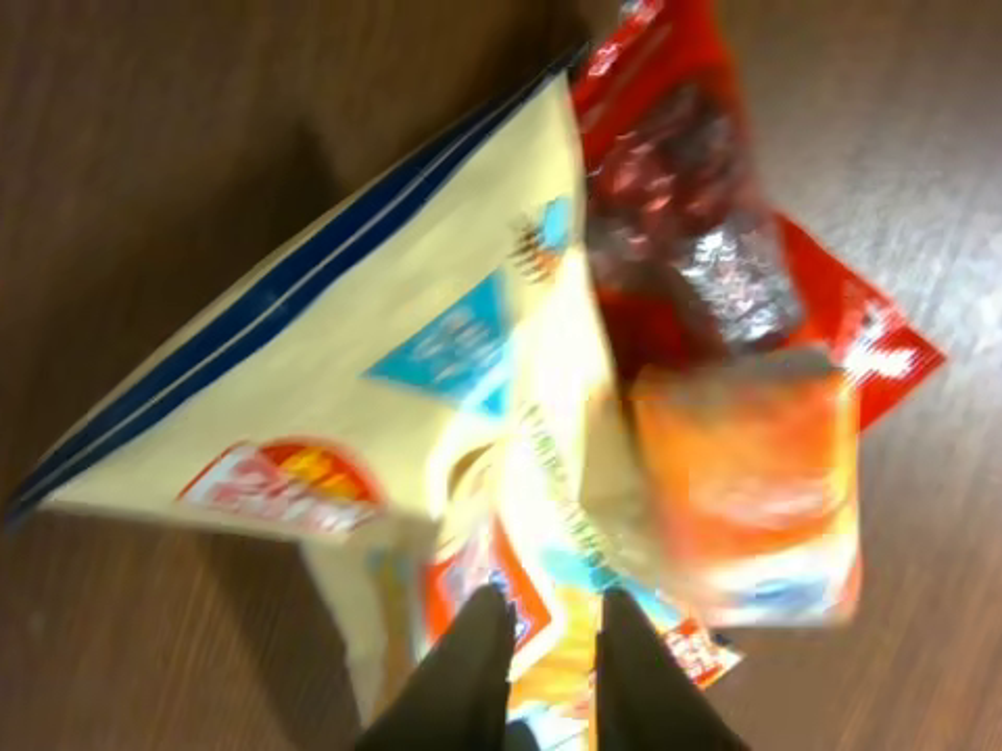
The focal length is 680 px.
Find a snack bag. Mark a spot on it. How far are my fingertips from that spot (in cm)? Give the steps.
Where the fingertips would meet: pixel (547, 621), depth ≈ 9.5 cm
Snack bag: pixel (362, 366), depth ≈ 12.9 cm
Ahead = object depth - fingertip depth = 12.9 - 9.5 = 3.4 cm
Right of the fingertips ≈ -3.5 cm
Down from the fingertips ≈ -3.6 cm
Total distance = √(ahead² + right² + down²) = √(3.4² + (-3.5)² + (-3.6)²) = 6.1 cm
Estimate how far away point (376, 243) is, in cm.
13.3
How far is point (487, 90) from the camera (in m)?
0.219
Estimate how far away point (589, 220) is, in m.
0.192
